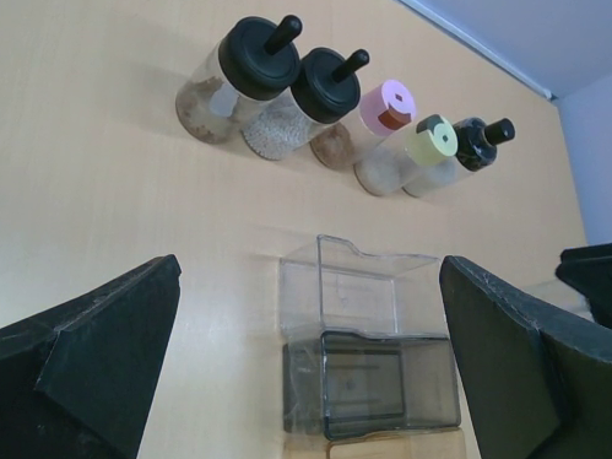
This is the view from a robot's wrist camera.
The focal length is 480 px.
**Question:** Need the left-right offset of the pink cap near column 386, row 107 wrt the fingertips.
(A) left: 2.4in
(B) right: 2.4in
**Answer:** B

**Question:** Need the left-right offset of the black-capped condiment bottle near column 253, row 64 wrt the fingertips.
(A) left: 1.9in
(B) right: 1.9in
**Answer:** A

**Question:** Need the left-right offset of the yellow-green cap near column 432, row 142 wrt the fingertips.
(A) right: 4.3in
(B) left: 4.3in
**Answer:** A

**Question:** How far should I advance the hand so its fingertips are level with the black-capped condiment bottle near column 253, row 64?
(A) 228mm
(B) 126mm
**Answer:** A

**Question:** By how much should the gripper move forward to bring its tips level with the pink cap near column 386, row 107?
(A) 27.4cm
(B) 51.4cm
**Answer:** A

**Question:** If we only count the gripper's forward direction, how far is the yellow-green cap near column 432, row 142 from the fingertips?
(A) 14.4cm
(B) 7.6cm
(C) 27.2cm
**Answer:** C

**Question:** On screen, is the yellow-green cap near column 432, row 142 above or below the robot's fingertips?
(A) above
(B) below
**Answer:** A

